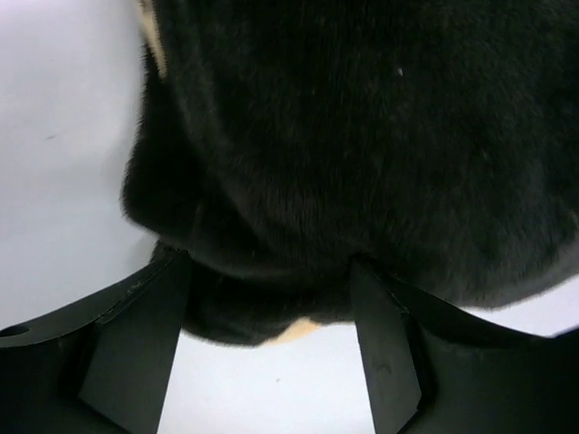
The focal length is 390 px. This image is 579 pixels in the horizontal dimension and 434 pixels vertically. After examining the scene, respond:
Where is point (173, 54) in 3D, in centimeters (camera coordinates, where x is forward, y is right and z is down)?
(14.0, -4.2, -5.8)

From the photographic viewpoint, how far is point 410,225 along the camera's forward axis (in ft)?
0.45

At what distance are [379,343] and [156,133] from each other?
113 mm

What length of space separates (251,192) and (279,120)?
0.093ft

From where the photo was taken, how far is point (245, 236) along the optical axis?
0.15 metres

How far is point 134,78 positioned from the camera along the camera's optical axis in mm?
176

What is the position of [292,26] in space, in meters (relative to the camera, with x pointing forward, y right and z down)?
(0.125, 0.001, -0.061)

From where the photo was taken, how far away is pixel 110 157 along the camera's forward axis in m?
0.19

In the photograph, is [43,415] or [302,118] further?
[302,118]

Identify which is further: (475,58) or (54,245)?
(54,245)

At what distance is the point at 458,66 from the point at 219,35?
0.260 ft

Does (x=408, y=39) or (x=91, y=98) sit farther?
(x=91, y=98)

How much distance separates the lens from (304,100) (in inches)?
5.12

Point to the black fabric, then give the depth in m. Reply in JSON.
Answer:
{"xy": [360, 120], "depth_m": 0.129}

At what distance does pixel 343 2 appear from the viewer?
0.12m

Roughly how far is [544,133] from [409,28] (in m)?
0.06

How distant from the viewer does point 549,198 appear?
134 mm

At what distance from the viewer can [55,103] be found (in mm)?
177
